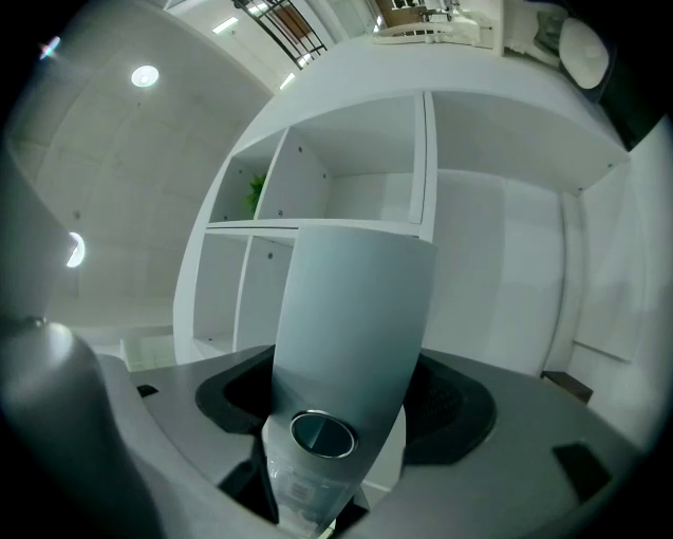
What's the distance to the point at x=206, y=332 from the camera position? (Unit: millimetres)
Its depth is about 477mm.
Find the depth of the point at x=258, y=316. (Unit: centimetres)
Roughly 34.1cm from the viewpoint.
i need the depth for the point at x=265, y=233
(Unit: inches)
Around 11.0in.
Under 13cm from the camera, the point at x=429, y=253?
yes
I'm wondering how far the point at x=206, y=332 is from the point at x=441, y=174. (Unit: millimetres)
Roughly 923mm.
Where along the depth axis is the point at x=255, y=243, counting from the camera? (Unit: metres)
Roughly 0.308m from the viewpoint.
